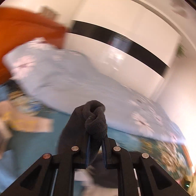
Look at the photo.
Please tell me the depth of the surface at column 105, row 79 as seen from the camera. The depth is 120.2 cm.
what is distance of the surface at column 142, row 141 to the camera The camera is 53.0 cm from the surface at column 142, row 141.
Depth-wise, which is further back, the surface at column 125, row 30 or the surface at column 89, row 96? My answer is the surface at column 125, row 30.
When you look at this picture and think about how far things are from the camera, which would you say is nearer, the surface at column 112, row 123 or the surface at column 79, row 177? The nearer one is the surface at column 79, row 177.
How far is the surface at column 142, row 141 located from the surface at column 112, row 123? Roughly 25.8 cm in a straight line.
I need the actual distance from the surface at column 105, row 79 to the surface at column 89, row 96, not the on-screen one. I get 63.2 cm.
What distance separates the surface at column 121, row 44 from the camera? 141.8 cm.
